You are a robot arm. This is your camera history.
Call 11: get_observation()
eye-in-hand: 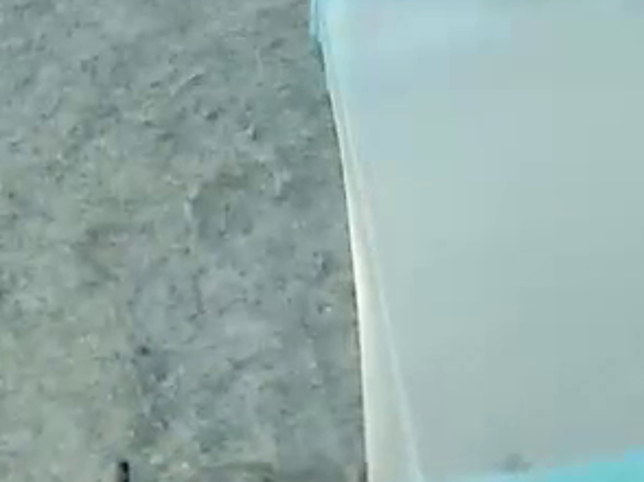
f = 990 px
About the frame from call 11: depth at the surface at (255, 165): 9 inches.
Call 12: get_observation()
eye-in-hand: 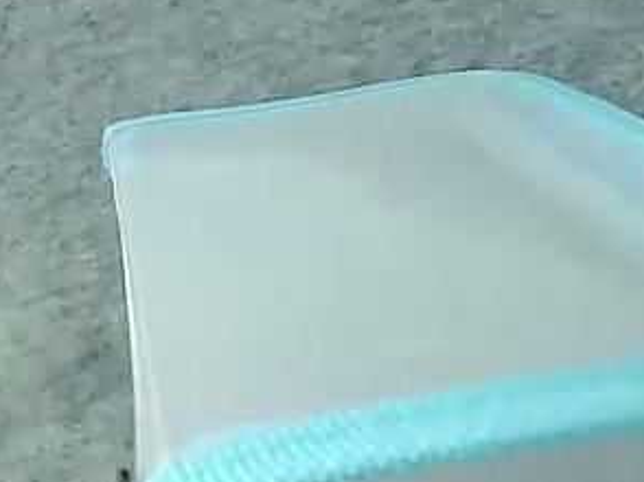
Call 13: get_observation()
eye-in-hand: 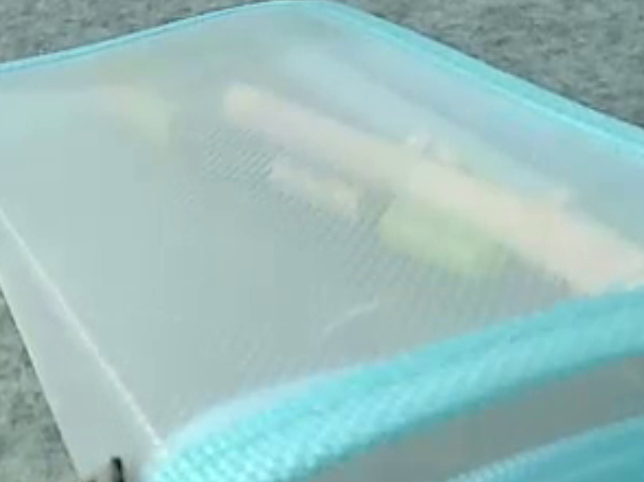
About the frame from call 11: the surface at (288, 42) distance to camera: 10 inches.
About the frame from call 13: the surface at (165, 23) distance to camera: 11 inches.
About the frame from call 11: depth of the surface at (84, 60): 11 inches.
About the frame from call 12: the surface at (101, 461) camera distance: 9 inches.
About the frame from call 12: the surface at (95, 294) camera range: 10 inches.
